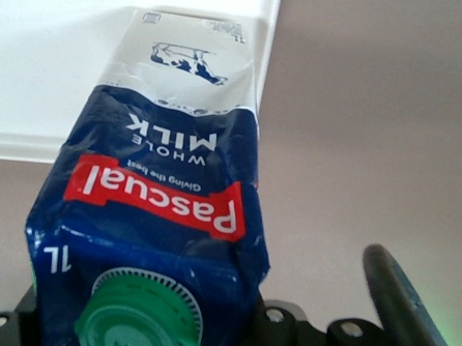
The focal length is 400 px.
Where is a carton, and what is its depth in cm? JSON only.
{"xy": [151, 189], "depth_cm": 12.7}
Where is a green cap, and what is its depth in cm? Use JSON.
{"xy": [140, 329], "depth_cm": 10.4}
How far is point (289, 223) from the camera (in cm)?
38.9
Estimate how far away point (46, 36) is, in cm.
29.3
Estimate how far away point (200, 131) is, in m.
0.161
